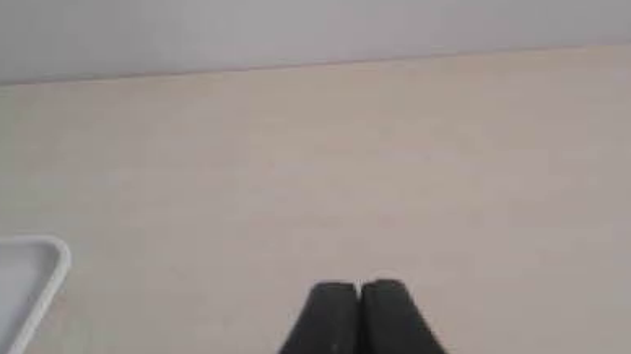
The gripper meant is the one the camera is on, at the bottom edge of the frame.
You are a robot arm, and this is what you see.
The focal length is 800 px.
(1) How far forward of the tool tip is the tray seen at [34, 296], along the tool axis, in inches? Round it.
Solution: Roughly 11 inches.
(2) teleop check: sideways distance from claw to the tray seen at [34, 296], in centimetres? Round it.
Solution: Close to 17 centimetres to the left.
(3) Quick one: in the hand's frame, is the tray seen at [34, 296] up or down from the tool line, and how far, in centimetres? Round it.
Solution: It's 18 centimetres down.
